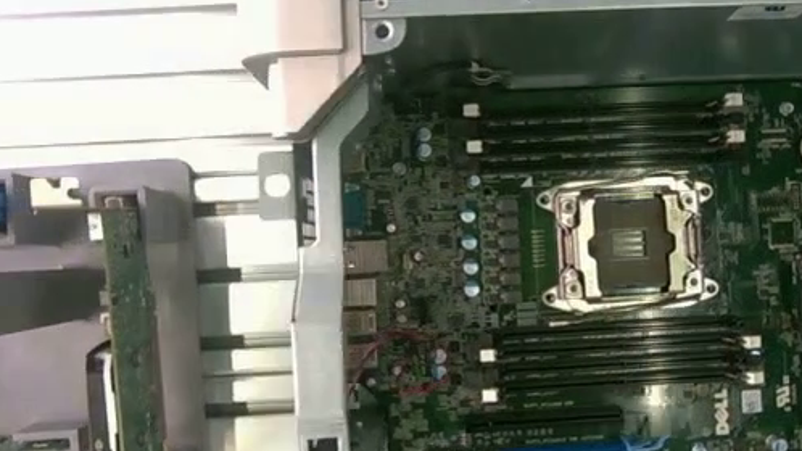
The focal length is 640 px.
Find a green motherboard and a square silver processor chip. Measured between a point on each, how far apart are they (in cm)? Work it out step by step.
Green motherboard: pixel (649, 401), depth ≈ 36.2 cm
Square silver processor chip: pixel (628, 235), depth ≈ 36.1 cm
Gap across the image ≈ 9.6 cm
Depth gap = 36.2 − 36.1 = 0.1 cm
Total distance = √(gap across the image² + depth gap²) = √(9.6² + 0.1²) = 9.6 cm
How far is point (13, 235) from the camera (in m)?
0.329
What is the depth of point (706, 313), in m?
0.363
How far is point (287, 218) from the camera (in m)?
0.376
